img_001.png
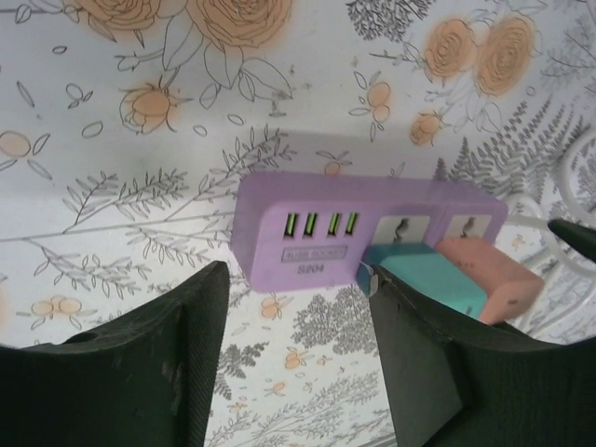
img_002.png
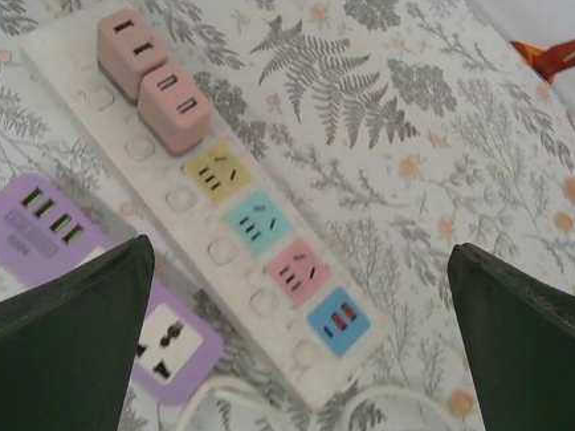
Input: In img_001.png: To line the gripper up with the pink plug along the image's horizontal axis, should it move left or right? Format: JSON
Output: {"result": "right"}
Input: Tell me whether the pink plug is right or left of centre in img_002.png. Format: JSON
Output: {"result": "left"}
